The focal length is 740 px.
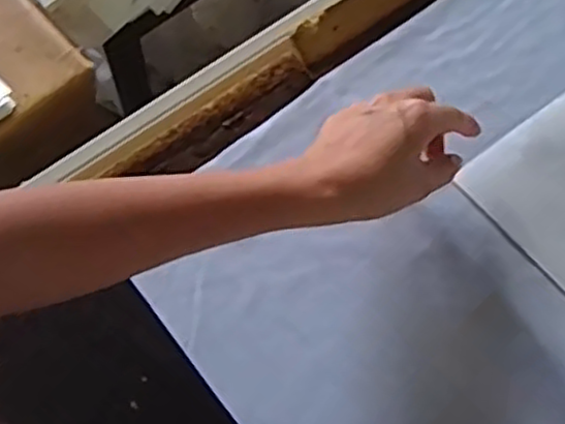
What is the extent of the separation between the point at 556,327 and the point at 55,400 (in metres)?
0.33

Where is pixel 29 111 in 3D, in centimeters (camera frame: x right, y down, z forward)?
(-26.4, -10.4, 74.1)

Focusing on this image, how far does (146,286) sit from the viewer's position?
513 mm

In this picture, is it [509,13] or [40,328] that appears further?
[509,13]

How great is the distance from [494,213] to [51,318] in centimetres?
31.6

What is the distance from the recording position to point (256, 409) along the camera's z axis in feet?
1.62

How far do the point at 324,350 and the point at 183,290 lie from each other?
0.10 metres

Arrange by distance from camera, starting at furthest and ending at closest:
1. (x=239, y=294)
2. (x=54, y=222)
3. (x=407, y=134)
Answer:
(x=239, y=294)
(x=407, y=134)
(x=54, y=222)

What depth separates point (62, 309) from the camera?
19.81 inches

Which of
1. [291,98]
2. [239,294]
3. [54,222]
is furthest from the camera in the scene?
[291,98]

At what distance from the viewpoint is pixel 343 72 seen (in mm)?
580

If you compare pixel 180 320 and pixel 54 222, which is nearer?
pixel 54 222

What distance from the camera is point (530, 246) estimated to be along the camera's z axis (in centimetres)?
54.5

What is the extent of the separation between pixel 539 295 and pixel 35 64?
0.54 m

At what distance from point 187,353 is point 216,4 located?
1.03 m

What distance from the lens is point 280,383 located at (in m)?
0.50

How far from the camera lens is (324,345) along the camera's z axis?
514 mm

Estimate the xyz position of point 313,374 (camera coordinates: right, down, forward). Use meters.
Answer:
(0.018, 0.106, 0.507)

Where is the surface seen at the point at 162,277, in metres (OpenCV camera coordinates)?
(-0.085, 0.046, 0.520)

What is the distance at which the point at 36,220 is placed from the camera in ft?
1.20

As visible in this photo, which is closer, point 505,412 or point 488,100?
point 505,412

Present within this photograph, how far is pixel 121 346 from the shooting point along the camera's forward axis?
50.0 centimetres

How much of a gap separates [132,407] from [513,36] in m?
0.40
